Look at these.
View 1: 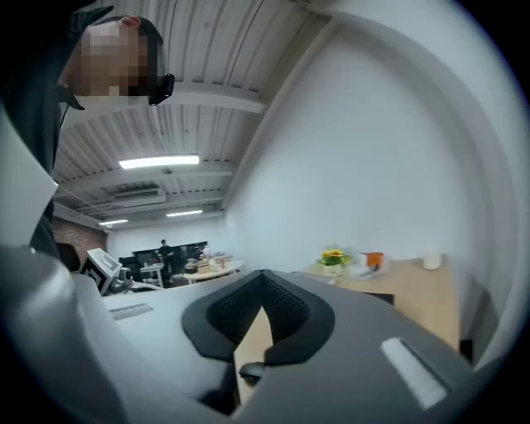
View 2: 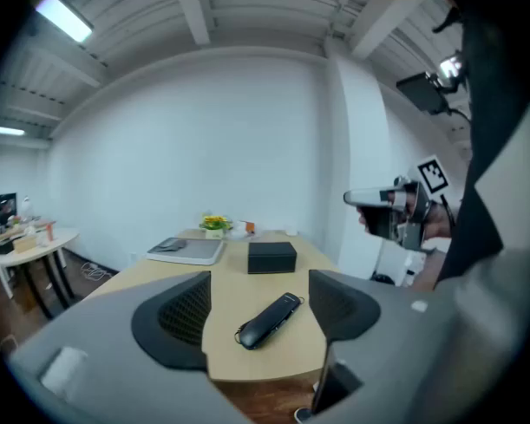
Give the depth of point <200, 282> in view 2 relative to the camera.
about 6 centimetres
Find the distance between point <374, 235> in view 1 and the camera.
about 65 centimetres
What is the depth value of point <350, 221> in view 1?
about 78 centimetres
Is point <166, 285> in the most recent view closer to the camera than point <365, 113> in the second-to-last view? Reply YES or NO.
YES
